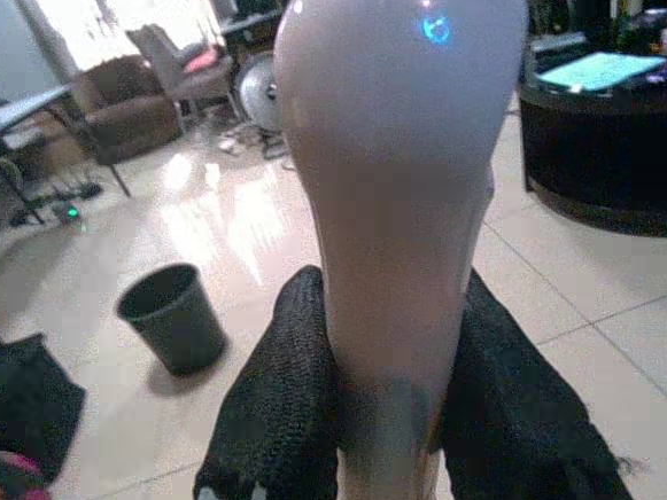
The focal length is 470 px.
What's the distance from my viewpoint to the point at (x=613, y=304)?
(A) 1498 mm
(B) 1039 mm
=> (B)
Which one is deeper in the image, the point at (x=580, y=64) or the point at (x=664, y=78)?
(A) the point at (x=664, y=78)
(B) the point at (x=580, y=64)
=> (B)
distance from camera to the point at (x=650, y=335)?
(A) 562 mm
(B) 1608 mm
(C) 951 mm
=> (C)
